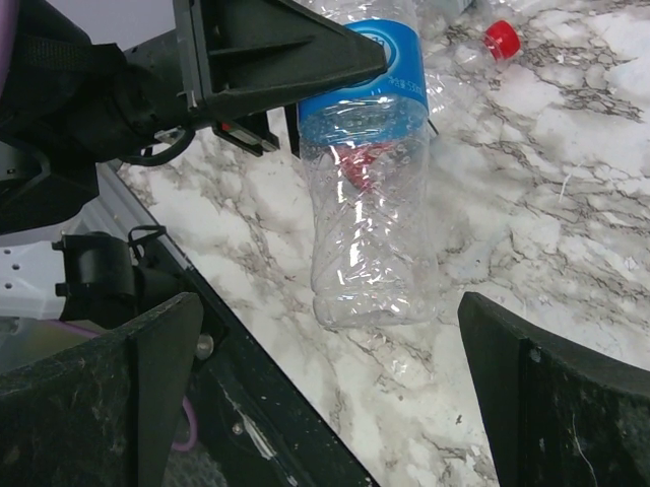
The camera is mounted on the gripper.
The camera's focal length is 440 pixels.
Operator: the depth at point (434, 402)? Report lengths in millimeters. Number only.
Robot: 374
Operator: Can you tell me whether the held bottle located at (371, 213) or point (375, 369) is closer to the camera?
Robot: held bottle located at (371, 213)
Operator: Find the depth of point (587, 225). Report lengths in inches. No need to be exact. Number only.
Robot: 14
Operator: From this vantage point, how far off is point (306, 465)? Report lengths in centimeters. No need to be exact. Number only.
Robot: 42
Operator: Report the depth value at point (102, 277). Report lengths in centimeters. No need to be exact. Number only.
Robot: 44
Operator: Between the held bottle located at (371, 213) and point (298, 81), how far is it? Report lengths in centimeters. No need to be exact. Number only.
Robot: 7
